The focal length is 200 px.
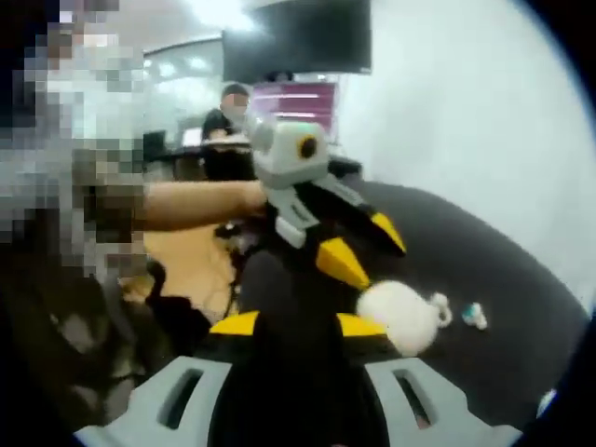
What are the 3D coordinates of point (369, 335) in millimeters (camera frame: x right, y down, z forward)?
(33, 52, 78)

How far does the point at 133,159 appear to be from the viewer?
5.077 feet

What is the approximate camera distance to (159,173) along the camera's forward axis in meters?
1.829

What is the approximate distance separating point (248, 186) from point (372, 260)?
7.44 inches

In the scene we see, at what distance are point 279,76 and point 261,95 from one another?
4.36 inches

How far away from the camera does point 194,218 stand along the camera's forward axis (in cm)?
24.7

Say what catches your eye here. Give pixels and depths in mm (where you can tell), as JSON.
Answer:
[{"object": "case", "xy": [400, 317], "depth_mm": 95}, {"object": "wooden floor", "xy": [186, 256]}, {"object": "seated person", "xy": [228, 116]}]

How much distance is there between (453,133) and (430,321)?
30.63 inches

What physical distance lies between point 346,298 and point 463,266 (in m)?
0.187

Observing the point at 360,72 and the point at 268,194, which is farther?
the point at 360,72

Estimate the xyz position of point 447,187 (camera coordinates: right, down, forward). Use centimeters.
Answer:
(58.2, -14.5, 59.7)

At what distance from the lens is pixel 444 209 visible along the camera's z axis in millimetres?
459

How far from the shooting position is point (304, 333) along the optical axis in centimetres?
11.7

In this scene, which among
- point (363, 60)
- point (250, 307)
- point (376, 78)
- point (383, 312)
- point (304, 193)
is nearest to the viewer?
point (383, 312)

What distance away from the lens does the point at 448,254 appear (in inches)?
8.70

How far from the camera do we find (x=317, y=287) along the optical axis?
162 mm

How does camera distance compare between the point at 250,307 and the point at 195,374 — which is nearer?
the point at 195,374

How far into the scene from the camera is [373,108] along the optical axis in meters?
1.008
